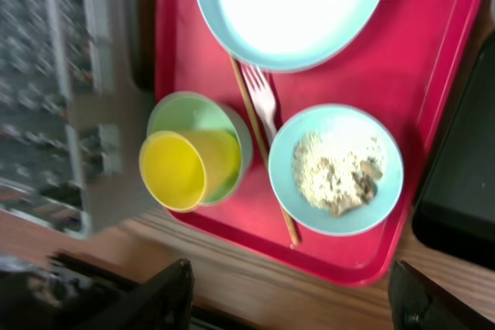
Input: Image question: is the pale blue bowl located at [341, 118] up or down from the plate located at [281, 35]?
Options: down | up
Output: down
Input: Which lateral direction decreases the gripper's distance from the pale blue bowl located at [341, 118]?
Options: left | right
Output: right
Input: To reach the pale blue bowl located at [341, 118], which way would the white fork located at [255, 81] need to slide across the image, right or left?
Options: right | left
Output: right
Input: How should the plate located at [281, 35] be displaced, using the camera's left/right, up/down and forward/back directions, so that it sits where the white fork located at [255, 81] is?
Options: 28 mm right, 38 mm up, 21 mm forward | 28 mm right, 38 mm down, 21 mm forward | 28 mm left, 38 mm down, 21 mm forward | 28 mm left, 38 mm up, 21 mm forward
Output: 28 mm left, 38 mm down, 21 mm forward
